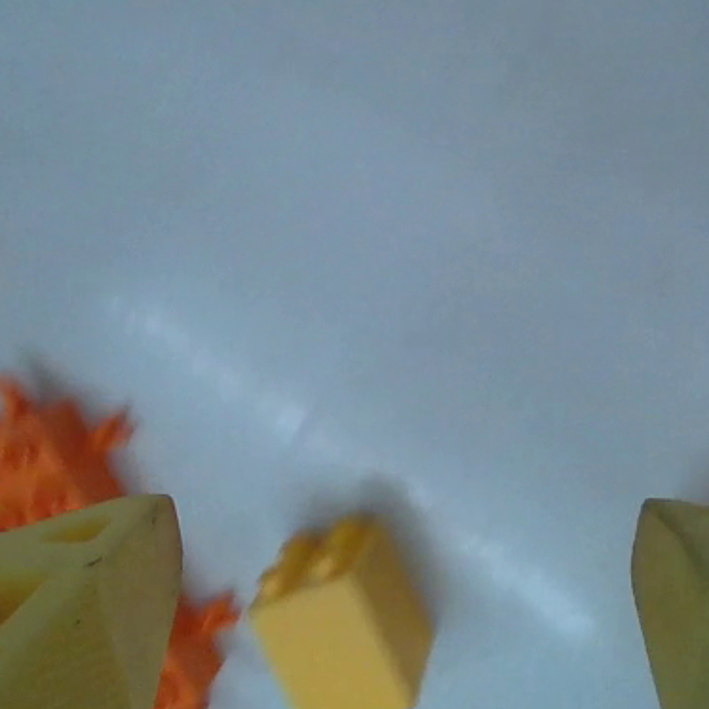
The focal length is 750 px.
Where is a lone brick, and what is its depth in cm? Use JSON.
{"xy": [346, 633], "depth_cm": 18.4}
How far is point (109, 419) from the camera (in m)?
0.23
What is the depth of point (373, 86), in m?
0.20
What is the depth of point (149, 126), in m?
0.21
